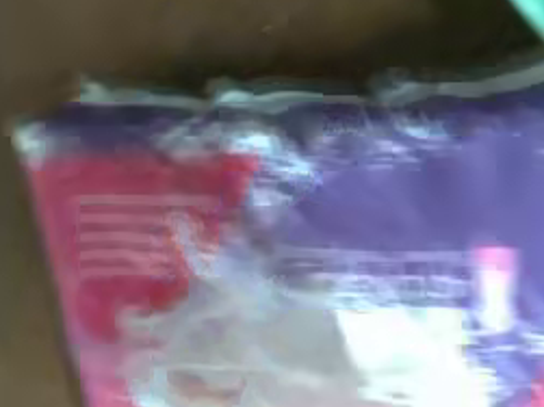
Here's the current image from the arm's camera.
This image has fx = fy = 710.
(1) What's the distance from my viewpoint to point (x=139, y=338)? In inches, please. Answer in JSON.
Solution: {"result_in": 6}
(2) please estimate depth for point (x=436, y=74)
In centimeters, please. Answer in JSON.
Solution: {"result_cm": 18}
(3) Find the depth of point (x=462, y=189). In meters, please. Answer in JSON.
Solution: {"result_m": 0.13}
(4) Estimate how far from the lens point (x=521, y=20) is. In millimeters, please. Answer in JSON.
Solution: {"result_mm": 172}
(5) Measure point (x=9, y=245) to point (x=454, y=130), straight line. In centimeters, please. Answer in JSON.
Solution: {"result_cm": 16}
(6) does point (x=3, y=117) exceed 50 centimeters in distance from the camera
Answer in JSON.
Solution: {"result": false}
